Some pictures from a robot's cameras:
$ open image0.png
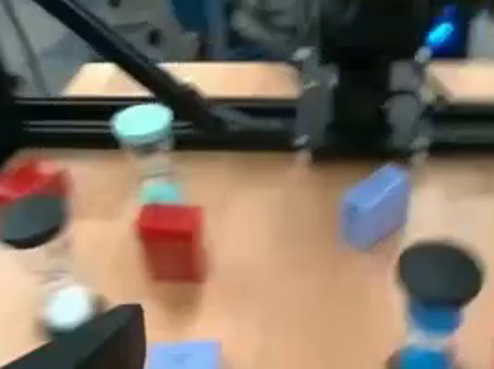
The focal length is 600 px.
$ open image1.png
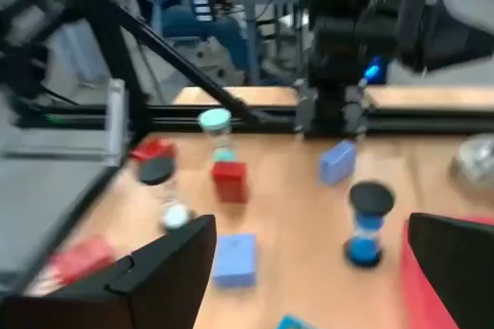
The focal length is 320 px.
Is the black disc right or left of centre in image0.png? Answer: Right
